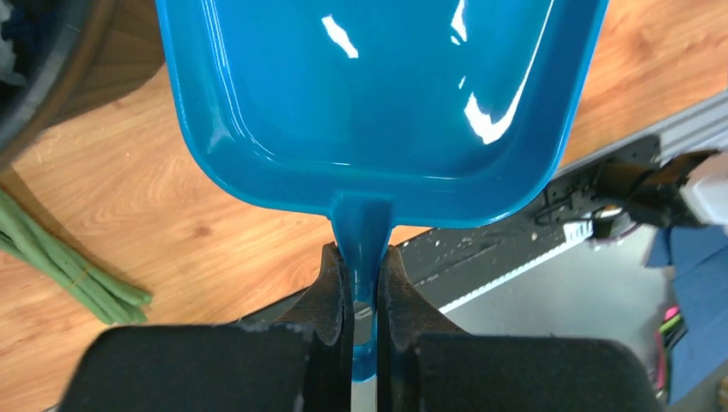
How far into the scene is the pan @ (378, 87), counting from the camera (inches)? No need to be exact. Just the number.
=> 5
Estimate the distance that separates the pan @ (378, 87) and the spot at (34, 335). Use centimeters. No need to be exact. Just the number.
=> 46
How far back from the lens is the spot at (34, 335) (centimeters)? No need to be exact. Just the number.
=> 37
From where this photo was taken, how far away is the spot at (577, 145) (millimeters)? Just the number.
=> 505
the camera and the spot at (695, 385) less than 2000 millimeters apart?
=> yes
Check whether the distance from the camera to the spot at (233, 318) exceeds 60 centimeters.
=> no
